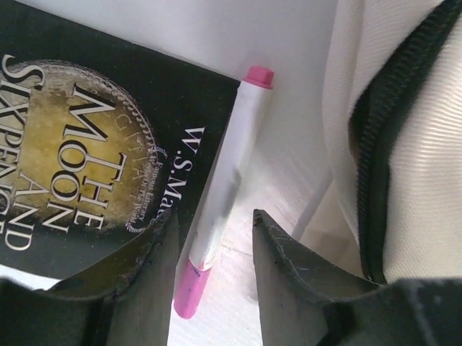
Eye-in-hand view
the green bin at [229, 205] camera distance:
no green bin in this image
